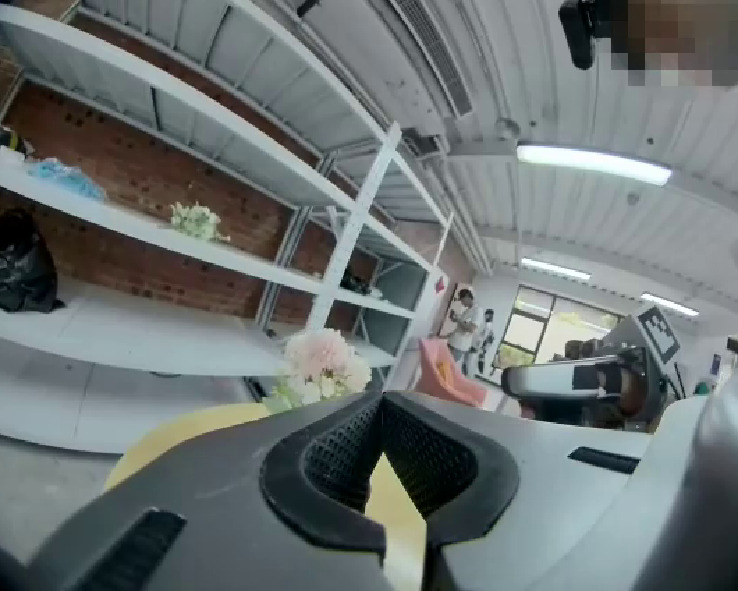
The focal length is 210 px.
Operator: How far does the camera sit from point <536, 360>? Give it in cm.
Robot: Approximately 412.9 centimeters.
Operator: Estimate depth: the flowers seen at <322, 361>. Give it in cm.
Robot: Approximately 25.8 centimeters.
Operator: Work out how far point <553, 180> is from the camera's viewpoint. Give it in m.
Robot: Approximately 1.646 meters.
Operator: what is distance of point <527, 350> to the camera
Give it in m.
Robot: Approximately 4.363 meters.
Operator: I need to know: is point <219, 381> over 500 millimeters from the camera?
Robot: Yes.
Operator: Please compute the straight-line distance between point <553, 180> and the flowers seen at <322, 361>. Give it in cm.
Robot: Approximately 281.7 centimeters.
